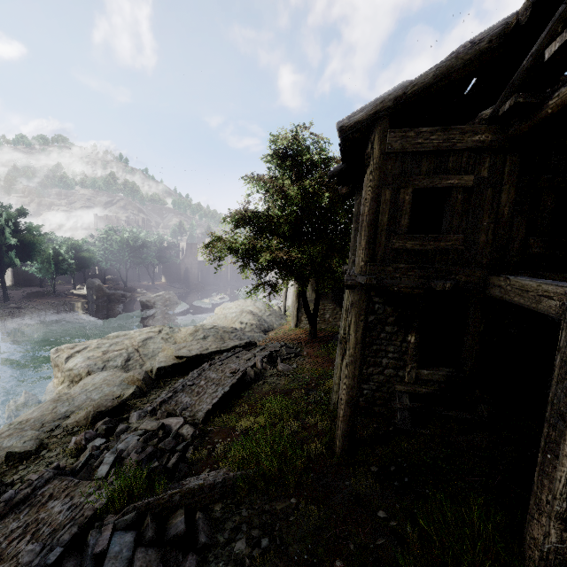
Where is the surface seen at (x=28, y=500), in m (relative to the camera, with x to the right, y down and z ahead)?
(-5.03, 4.29, 5.60)

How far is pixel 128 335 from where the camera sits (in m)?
17.2

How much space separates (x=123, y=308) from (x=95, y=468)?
4201 centimetres

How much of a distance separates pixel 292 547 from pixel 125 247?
187ft

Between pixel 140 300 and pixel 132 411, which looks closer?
pixel 132 411

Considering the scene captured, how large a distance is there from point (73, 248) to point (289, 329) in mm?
40482

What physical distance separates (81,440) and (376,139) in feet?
35.2

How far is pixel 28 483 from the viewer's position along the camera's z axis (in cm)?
589

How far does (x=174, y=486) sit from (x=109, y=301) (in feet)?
146

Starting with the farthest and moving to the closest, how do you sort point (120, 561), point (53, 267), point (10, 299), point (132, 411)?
point (53, 267)
point (10, 299)
point (132, 411)
point (120, 561)

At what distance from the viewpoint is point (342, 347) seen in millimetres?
8500

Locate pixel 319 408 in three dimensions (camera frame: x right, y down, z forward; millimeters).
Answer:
(1153, 4028, 9109)

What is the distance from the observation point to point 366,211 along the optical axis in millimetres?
5988

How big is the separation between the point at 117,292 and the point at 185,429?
143 feet

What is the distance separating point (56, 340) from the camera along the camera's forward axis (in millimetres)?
26844

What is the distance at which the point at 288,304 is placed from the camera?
4250cm

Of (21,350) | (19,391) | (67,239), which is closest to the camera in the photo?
(19,391)

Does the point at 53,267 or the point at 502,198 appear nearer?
the point at 502,198

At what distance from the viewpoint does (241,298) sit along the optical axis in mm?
66375

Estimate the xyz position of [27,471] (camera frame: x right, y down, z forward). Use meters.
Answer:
(-6.48, 4.76, 7.16)

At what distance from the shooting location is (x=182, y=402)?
9.88 metres

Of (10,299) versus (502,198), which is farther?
(10,299)

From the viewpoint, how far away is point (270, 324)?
25719mm
